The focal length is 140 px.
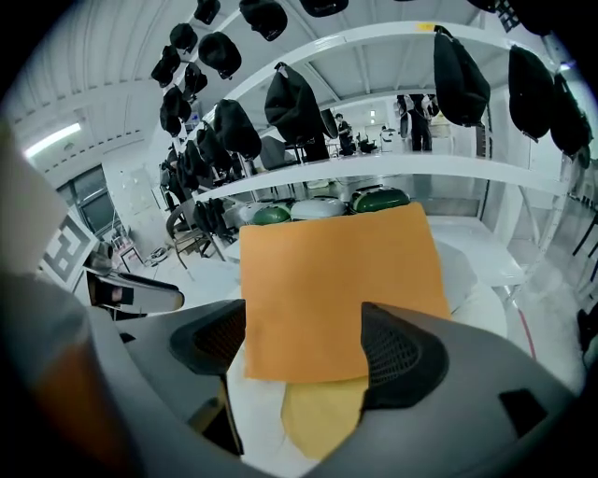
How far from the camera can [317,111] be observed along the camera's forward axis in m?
0.319

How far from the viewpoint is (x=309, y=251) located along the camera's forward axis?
0.299 meters

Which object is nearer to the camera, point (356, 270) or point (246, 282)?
point (356, 270)

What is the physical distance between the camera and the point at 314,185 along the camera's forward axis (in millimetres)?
1856

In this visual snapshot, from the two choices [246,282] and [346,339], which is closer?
[346,339]

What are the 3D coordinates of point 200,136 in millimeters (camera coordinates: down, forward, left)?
(-444, 489, 449)

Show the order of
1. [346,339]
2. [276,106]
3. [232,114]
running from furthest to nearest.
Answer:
1. [232,114]
2. [276,106]
3. [346,339]

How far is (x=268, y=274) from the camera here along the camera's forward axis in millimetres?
306

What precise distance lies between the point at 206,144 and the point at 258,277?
61.9 cm

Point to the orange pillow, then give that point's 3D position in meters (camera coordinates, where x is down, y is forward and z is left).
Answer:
(335,279), at (0.088, 0.265, -0.071)

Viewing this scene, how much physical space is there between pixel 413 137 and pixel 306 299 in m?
2.831

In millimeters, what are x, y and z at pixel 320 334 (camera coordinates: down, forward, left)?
(185, 229, -38)

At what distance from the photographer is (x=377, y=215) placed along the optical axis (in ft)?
1.011

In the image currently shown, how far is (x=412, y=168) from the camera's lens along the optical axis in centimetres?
30.4

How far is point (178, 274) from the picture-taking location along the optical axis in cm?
128.0

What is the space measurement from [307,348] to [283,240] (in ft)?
0.760

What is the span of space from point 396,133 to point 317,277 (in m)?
5.302

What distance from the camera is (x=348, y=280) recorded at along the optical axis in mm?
260
